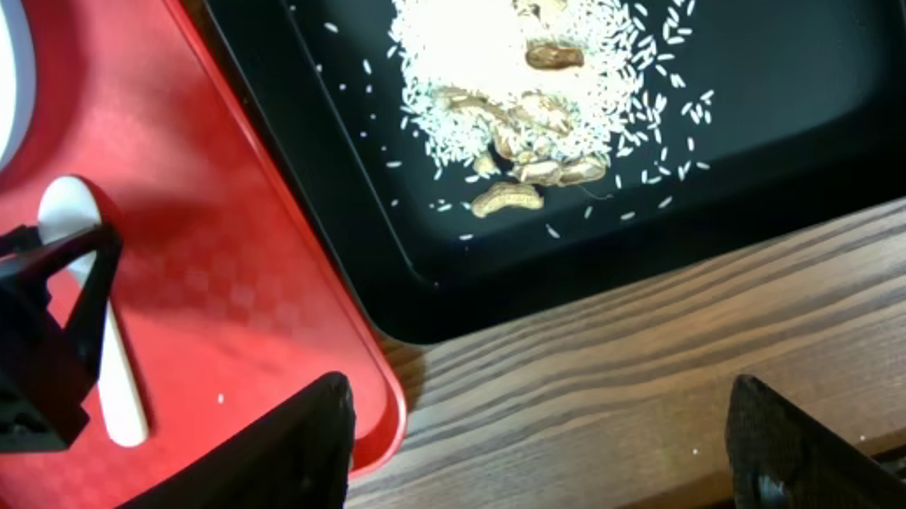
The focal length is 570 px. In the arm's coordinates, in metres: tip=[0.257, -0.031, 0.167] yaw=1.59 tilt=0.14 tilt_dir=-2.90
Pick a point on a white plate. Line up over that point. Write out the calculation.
White plate: pixel (9, 53)
Going straight down, the gripper lands at: (552, 162)
Gap right in the picture ~ -0.232 m
Gap up in the picture ~ 0.047 m
Picture right, in the arm's axes = (cos(yaw), sin(yaw)) = (cos(1.59), sin(1.59)) = (-0.019, 1.000)
Picture up, in the arm's axes = (-sin(yaw), cos(yaw)) = (-1.000, -0.019)
Move = gap right * picture right + gap up * picture up = -0.232 * (-0.019, 1.000) + 0.047 * (-1.000, -0.019) = (-0.043, -0.233) m
Goal = tip + move = (0.257, -0.031) + (-0.043, -0.233) = (0.214, -0.264) m
Length of the move = sqrt((-0.043)**2 + (-0.233)**2) = 0.237 m
Lined up before the move (within 0.02 m)? 0.237 >= 0.02, so no
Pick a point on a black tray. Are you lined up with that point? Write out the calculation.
Black tray: pixel (852, 62)
Going straight down, the gripper lands at: (552, 162)
Gap right in the picture ~ 0.127 m
Gap up in the picture ~ 0.047 m
Picture right, in the arm's axes = (cos(yaw), sin(yaw)) = (cos(1.59), sin(1.59)) = (-0.019, 1.000)
Picture up, in the arm's axes = (-sin(yaw), cos(yaw)) = (-1.000, -0.019)
Move = gap right * picture right + gap up * picture up = 0.127 * (-0.019, 1.000) + 0.047 * (-1.000, -0.019) = (-0.049, 0.126) m
Goal = tip + move = (0.257, -0.031) + (-0.049, 0.126) = (0.208, 0.095) m
Length of the move = sqrt((-0.049)**2 + 0.126**2) = 0.135 m
Lined up (within 0.02 m)? 0.135 >= 0.02, so no
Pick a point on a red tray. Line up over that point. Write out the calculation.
Red tray: pixel (242, 322)
Going straight down, the gripper lands at: (552, 162)
Gap right in the picture ~ -0.163 m
Gap up in the picture ~ -0.091 m
Picture right, in the arm's axes = (cos(yaw), sin(yaw)) = (cos(1.59), sin(1.59)) = (-0.019, 1.000)
Picture up, in the arm's axes = (-sin(yaw), cos(yaw)) = (-1.000, -0.019)
Move = gap right * picture right + gap up * picture up = -0.163 * (-0.019, 1.000) + (-0.091) * (-1.000, -0.019) = (0.094, -0.161) m
Goal = tip + move = (0.257, -0.031) + (0.094, -0.161) = (0.351, -0.192) m
Length of the move = sqrt(0.094**2 + (-0.161)**2) = 0.186 m
Lined up before the move (within 0.02 m)? 0.186 >= 0.02, so no
